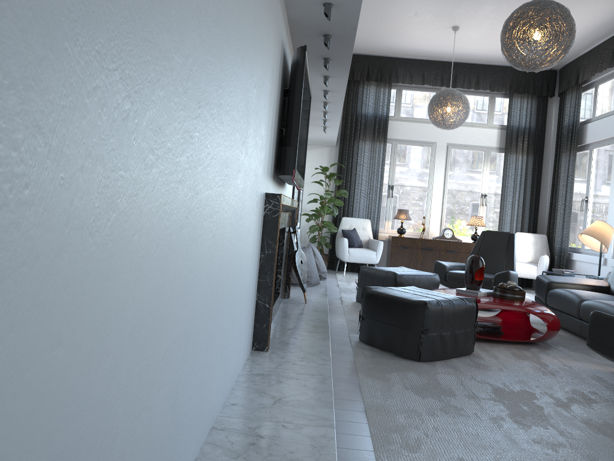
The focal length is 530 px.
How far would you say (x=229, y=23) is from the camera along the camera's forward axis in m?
1.39

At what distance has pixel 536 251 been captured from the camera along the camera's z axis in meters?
7.69

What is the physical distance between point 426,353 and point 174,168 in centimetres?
257

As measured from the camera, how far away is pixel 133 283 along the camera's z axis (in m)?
0.83

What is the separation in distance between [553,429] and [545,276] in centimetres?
312

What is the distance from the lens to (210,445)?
1.52 meters

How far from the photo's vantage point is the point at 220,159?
4.69 feet

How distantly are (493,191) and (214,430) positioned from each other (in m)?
7.28

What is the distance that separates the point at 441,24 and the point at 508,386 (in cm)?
498

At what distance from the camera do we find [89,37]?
24.2 inches

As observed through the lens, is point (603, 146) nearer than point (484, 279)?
No

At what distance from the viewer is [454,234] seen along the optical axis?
7.72 meters

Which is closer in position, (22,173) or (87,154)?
(22,173)

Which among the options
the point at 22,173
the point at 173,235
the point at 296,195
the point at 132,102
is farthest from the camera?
the point at 296,195

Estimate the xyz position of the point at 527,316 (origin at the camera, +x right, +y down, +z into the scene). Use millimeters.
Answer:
(1892, 922, 4561)

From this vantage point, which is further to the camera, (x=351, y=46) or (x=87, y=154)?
(x=351, y=46)

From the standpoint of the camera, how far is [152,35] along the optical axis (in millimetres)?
821

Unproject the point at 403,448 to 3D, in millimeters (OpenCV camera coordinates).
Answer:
(355, 882, 1958)

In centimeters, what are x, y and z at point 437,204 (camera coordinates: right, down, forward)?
(200, -6, 813)

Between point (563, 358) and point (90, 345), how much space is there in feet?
11.8

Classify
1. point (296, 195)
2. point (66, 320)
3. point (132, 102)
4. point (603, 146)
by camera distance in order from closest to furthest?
point (66, 320) < point (132, 102) < point (296, 195) < point (603, 146)

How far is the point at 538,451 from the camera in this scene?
6.72ft

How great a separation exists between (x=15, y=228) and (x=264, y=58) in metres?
1.74
